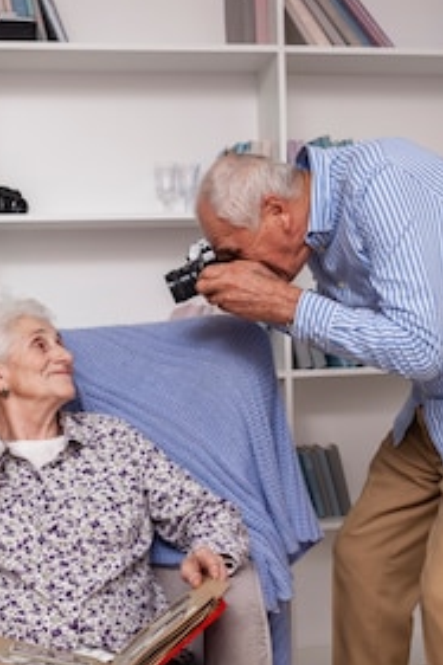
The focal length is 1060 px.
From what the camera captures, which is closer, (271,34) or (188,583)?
(188,583)

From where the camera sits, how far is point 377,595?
217 cm

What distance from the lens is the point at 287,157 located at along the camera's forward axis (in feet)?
9.82

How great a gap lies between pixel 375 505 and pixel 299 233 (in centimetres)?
63

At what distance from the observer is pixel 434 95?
11.0 ft

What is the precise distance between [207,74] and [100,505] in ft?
6.00

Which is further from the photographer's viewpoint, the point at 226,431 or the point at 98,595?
the point at 226,431

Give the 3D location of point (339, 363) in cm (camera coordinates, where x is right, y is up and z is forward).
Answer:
(34, -9, 305)

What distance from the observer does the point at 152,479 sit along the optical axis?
5.88 feet

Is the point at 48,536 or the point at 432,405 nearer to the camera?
the point at 48,536

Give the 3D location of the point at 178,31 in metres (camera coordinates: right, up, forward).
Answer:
(-0.13, 0.86, 3.19)

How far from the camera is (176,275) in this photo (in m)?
2.12

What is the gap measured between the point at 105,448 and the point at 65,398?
11 centimetres

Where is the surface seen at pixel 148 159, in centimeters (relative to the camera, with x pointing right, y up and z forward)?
(-22, 50, 316)

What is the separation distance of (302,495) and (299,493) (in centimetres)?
1

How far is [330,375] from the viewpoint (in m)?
3.04

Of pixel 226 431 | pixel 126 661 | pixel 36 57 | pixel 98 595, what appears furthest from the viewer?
pixel 36 57

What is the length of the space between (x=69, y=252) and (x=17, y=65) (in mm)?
524

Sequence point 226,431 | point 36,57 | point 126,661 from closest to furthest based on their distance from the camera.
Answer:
point 126,661 → point 226,431 → point 36,57

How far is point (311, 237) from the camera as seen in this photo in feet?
6.38

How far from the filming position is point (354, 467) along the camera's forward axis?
3305 millimetres

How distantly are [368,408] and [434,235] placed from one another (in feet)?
5.10

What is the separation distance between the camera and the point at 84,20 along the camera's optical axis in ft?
10.2
